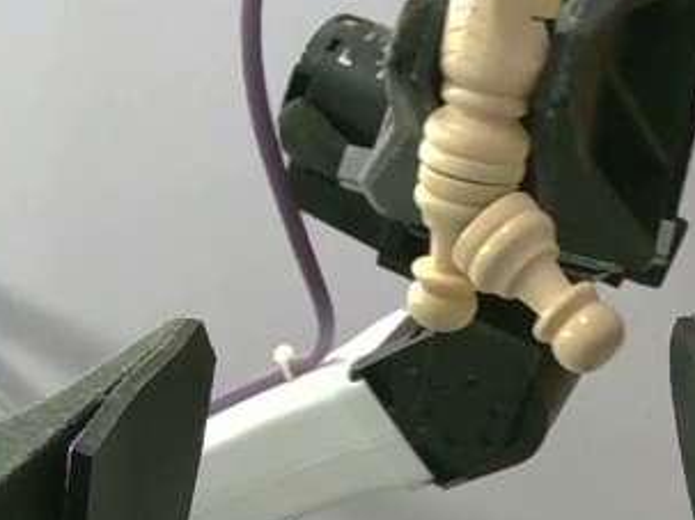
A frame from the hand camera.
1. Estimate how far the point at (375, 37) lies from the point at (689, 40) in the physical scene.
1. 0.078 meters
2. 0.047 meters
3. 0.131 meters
3.
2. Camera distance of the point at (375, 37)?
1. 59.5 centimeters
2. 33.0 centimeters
2.
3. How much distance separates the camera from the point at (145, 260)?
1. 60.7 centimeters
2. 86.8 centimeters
2.
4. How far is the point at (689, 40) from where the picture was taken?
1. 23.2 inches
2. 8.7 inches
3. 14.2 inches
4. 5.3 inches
2.
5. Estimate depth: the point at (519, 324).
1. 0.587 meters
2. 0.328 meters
2.
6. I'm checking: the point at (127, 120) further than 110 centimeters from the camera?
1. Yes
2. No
2.
